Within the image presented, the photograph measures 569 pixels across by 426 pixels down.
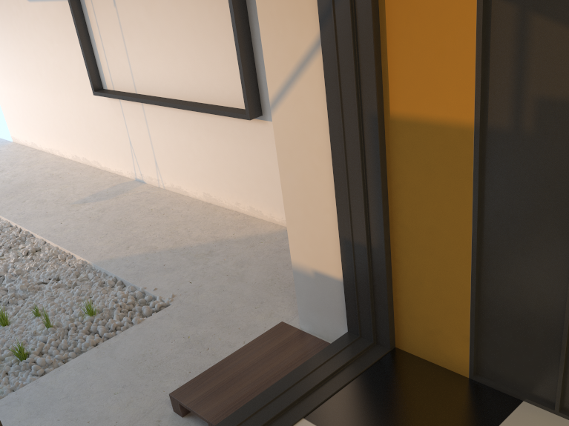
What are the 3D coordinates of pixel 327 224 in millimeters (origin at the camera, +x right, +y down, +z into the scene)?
(187, 50, 2879)

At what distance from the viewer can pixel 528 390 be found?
243cm

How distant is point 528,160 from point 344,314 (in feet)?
3.94

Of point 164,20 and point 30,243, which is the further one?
point 30,243

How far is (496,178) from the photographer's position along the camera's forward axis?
2.22m

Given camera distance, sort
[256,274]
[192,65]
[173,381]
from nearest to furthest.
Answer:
[173,381] → [256,274] → [192,65]

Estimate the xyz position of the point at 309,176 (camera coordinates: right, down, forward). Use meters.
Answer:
(0.11, -0.15, 2.85)

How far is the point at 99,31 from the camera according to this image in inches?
205

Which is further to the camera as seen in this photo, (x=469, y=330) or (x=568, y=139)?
(x=469, y=330)

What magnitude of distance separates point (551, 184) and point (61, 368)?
2.44 meters

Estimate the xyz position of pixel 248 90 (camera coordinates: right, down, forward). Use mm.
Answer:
(-219, -735, 4097)

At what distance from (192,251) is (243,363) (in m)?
1.50

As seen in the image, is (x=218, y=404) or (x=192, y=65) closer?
(x=218, y=404)

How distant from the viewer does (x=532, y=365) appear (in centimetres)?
238

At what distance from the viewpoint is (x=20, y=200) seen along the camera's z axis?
18.6 feet

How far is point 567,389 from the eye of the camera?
231 cm

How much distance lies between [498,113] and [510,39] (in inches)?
8.8

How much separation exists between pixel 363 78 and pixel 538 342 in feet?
3.69

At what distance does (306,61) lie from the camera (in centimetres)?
263

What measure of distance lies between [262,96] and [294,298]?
1.33 meters

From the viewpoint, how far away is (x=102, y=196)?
5.49 m

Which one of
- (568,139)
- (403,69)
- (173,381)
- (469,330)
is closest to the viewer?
(568,139)

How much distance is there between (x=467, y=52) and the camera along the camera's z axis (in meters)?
2.12
